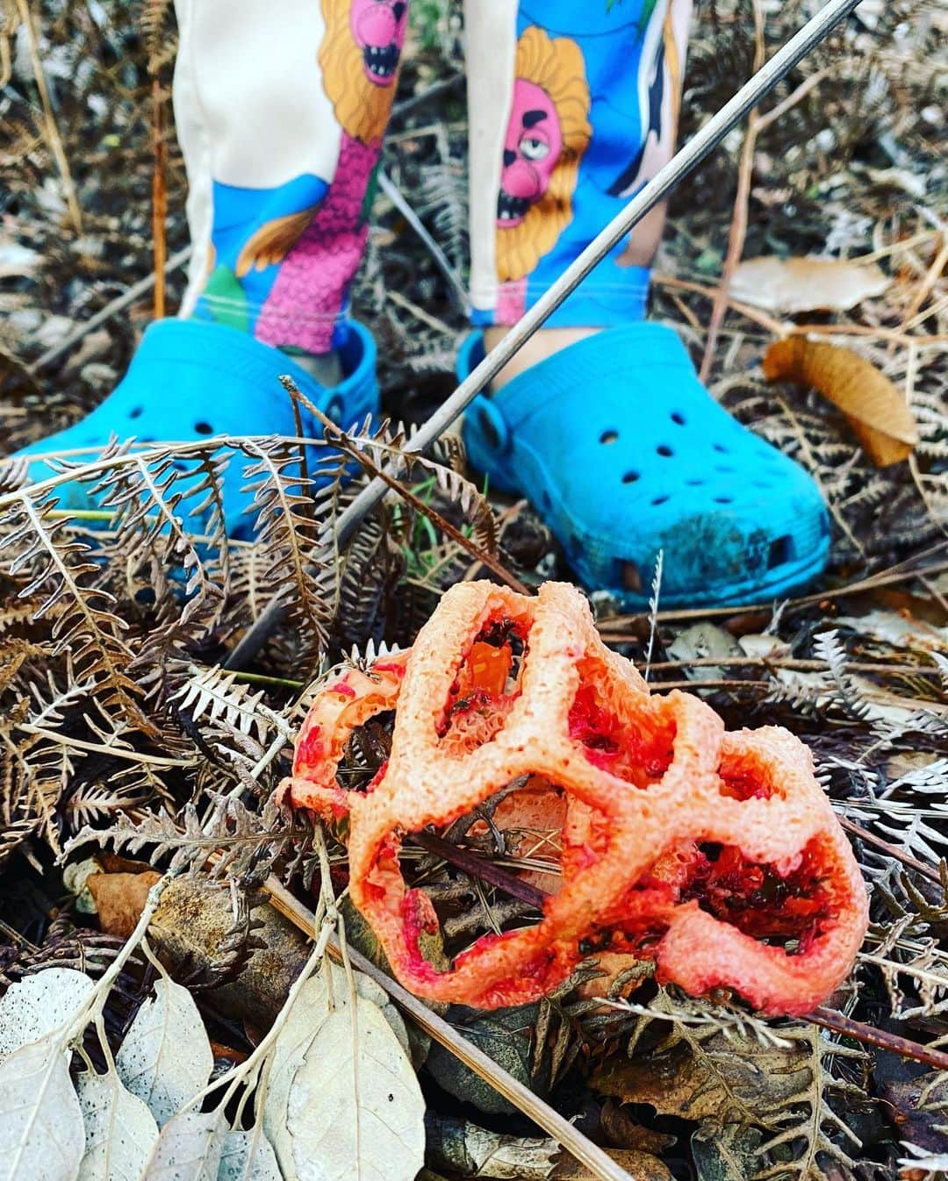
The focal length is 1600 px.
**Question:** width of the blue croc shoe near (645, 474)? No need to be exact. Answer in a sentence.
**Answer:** Side to side, the width of the blue croc shoe near (645, 474) is about 9 centimeters.

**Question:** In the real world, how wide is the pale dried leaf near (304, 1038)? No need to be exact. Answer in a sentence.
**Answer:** The real width of the pale dried leaf near (304, 1038) is roughly 3 centimeters.

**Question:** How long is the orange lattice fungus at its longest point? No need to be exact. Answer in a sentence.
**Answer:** The span of the orange lattice fungus along its longest direction is 12 centimeters.

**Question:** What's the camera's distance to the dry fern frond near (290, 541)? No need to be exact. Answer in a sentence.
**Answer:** The estimated depth of the dry fern frond near (290, 541) from the camera is 40 centimeters.

